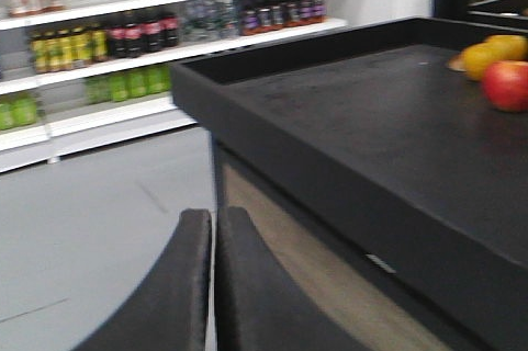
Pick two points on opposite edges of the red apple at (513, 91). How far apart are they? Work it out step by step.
True span ≈ 8.4 cm
Edges: (513, 60), (513, 111)
Span in the image = 111 - 60 = 51 px
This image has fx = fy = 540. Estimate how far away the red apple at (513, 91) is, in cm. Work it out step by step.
Depth = focal length * true span / span in the image = 540 * 8.4 / 51 = 88.9 cm
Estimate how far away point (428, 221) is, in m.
0.52
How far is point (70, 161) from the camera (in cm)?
271.4
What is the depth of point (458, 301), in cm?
50.8
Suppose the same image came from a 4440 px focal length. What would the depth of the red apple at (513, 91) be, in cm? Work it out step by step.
Depth = focal length * true span / span in the image = 4440 * 8.4 / 51 = 731.3 cm
